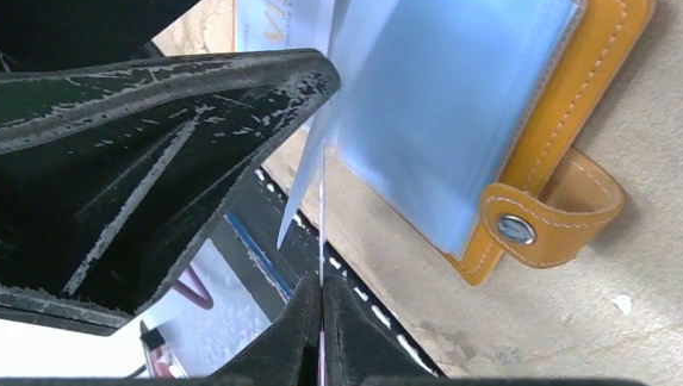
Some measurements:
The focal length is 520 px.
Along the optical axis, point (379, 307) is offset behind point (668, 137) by 0.124 meters.
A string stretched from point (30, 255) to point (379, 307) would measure 0.164 meters.
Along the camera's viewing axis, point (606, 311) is 0.147 meters out.
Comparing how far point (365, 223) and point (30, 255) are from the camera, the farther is point (365, 223).
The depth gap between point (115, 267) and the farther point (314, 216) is 0.131 meters.
